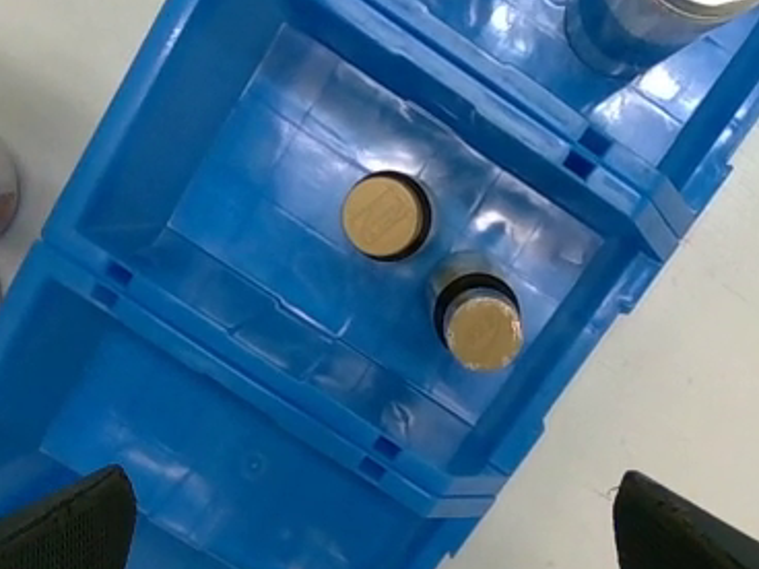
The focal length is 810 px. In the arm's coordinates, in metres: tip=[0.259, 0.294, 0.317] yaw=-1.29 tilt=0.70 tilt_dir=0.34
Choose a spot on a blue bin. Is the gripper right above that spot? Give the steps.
Blue bin: at (277, 565)
Spot straight below the gripper: (423, 326)
Gap right in the image ≈ -0.086 m
Gap up in the image ≈ -0.142 m
Image right, in the arm's axes = (cos(yaw), sin(yaw)) = (cos(-1.29), sin(-1.29)) = (0.277, -0.961)
Image up, in the arm's axes = (-sin(yaw), cos(yaw)) = (0.961, 0.277)
Move = gap right * image right + gap up * image up = -0.086 * (0.277, -0.961) + (-0.142) * (0.961, 0.277) = (-0.160, 0.043) m
New position = tip + move = (0.259, 0.294) + (-0.160, 0.043) = (0.099, 0.337) m
Length of the move = sqrt((-0.160)^2 + 0.043^2) = 0.166 m
Lined up (within 0.02 m)? 0.166 >= 0.02, so no
